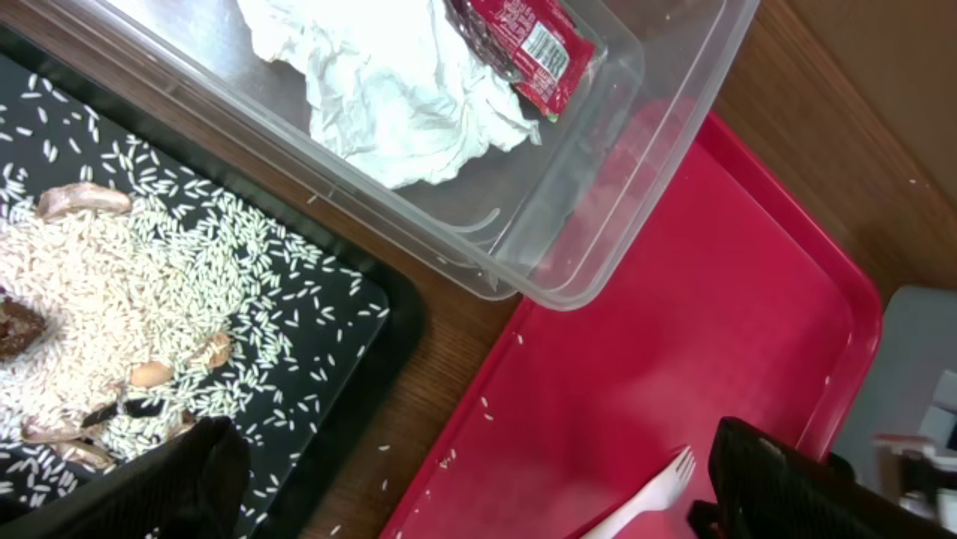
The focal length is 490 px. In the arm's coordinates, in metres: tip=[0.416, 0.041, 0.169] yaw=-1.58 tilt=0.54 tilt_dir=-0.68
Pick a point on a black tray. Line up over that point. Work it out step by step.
Black tray: at (374, 346)
Going straight down, the gripper lands at: (362, 319)
Offset right in the picture ≈ 0.007 m
Offset up in the picture ≈ -0.015 m
Picture right, in the arm's axes = (cos(yaw), sin(yaw)) = (cos(-1.58), sin(-1.58)) = (-0.009, -1.000)
Picture up, in the arm's axes = (-sin(yaw), cos(yaw)) = (1.000, -0.009)
Move = offset right * picture right + offset up * picture up = 0.007 * (-0.009, -1.000) + (-0.015) * (1.000, -0.009) = (-0.015, -0.007) m
Goal = tip + move = (0.416, 0.041) + (-0.015, -0.007) = (0.401, 0.034) m
Distance to move = sqrt((-0.015)^2 + (-0.007)^2) = 0.017 m
Lined up before moving (within 0.02 m)? 0.017 < 0.02, so yes
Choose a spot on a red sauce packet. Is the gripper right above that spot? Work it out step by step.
Red sauce packet: at (546, 47)
Going straight down, the gripper lands at: (362, 319)
Offset right in the picture ≈ 0.098 m
Offset up in the picture ≈ 0.151 m
Picture right, in the arm's axes = (cos(yaw), sin(yaw)) = (cos(-1.58), sin(-1.58)) = (-0.009, -1.000)
Picture up, in the arm's axes = (-sin(yaw), cos(yaw)) = (1.000, -0.009)
Move = offset right * picture right + offset up * picture up = 0.098 * (-0.009, -1.000) + 0.151 * (1.000, -0.009) = (0.150, -0.099) m
Goal = tip + move = (0.416, 0.041) + (0.150, -0.099) = (0.566, -0.058) m
Distance to move = sqrt(0.150^2 + (-0.099)^2) = 0.180 m
Lined up (within 0.02 m)? 0.180 >= 0.02, so no
